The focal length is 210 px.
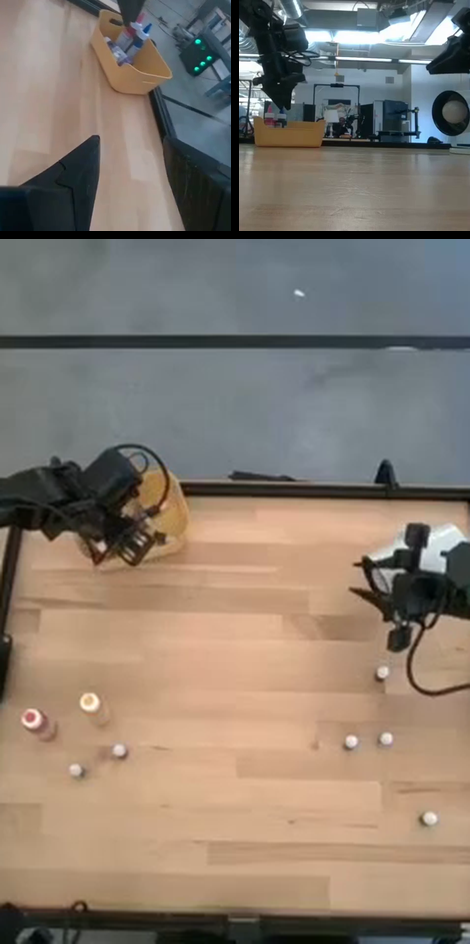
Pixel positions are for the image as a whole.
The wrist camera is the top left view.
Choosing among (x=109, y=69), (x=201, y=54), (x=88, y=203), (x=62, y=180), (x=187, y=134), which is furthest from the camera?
(x=201, y=54)

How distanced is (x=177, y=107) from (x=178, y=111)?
0.059 metres

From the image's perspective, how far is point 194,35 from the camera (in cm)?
352.4

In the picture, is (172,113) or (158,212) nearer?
(158,212)

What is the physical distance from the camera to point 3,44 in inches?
13.61

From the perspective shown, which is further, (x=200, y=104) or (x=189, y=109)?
(x=200, y=104)

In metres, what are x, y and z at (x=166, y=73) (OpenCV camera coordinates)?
(0.116, -0.096, 0.476)

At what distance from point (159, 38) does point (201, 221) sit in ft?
11.704

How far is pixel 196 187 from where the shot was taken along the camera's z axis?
0.243 ft

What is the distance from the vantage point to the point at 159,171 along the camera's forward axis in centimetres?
38.6

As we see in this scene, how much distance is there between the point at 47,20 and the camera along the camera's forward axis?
1.498 feet

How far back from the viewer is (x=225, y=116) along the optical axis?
294.3 cm

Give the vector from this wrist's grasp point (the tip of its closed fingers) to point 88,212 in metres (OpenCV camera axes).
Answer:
(-0.019, 0.023, -0.022)

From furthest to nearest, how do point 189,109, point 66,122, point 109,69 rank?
point 189,109, point 109,69, point 66,122

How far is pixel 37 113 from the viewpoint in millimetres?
307

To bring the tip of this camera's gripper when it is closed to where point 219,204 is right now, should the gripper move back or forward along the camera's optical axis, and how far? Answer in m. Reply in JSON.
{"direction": "back", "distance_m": 0.048}

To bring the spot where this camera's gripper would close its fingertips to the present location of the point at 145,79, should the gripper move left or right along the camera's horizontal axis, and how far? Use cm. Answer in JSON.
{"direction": "right", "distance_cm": 5.2}

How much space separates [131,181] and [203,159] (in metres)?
0.273

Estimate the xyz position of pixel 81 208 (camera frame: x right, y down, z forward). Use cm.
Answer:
(-1.2, 3.4, 7.6)

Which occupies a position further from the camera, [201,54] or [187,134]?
[201,54]

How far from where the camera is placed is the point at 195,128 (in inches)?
89.96

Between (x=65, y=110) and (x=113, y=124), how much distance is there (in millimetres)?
96

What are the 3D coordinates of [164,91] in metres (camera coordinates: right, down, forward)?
(0.545, -0.272, 2.363)

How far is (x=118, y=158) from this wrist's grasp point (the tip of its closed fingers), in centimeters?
24.5

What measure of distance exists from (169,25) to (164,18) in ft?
0.516

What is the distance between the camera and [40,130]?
0.965 ft

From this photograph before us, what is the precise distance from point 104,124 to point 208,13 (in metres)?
3.869
